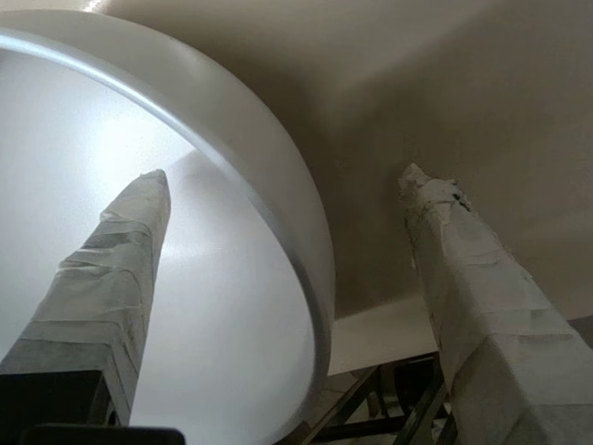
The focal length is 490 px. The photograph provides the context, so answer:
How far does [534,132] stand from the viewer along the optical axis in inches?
4.88

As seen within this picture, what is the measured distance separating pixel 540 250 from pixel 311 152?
7.0 centimetres

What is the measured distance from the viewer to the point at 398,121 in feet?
0.427

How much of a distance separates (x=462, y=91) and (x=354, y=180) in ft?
0.123

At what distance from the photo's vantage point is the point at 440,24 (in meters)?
0.114

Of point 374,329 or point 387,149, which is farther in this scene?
point 374,329

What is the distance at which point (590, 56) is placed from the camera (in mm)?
112

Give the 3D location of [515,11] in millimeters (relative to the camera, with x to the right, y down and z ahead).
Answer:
(47, -46, 110)

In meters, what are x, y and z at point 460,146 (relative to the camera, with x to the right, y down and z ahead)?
(0.042, -0.020, 0.130)

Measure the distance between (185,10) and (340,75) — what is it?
1.74 inches

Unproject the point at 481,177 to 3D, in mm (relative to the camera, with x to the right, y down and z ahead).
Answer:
(48, -12, 134)

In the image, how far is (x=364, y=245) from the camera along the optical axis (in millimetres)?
156

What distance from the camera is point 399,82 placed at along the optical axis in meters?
0.124

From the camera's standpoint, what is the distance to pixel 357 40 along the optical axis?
120 millimetres

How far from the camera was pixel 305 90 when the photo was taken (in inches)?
5.14

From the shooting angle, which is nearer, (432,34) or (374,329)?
(432,34)

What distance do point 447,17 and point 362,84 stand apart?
0.024 m

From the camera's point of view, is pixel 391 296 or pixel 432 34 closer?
pixel 432 34

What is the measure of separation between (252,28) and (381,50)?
33mm

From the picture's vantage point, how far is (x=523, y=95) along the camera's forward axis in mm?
119

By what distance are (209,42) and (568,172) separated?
98 millimetres
